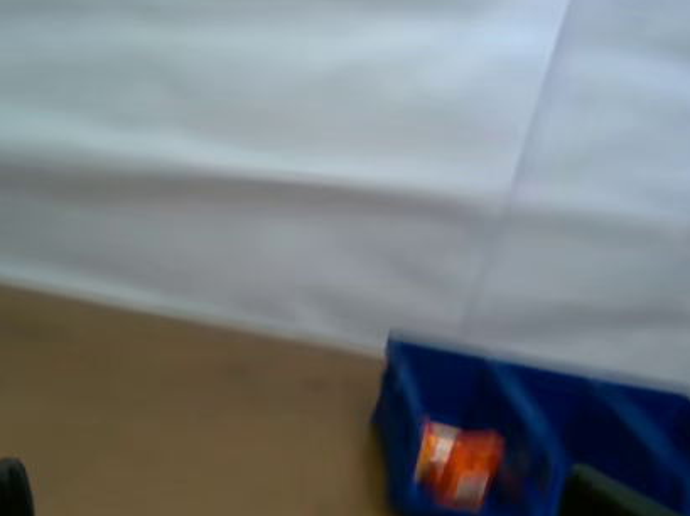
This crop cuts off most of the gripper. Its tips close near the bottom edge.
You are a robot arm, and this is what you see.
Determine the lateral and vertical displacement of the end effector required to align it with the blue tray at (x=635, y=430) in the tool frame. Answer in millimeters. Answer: right by 259 mm; down by 212 mm
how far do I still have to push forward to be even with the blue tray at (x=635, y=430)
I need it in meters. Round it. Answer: about 0.28 m
